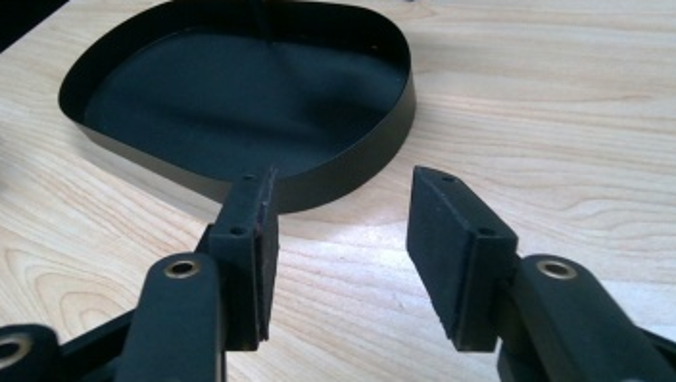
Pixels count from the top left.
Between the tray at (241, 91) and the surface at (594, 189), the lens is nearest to the surface at (594, 189).
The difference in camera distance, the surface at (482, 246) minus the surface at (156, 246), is -159 millimeters.
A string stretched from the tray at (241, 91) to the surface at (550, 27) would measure 207 millimeters.
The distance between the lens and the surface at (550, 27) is 265 millimeters.
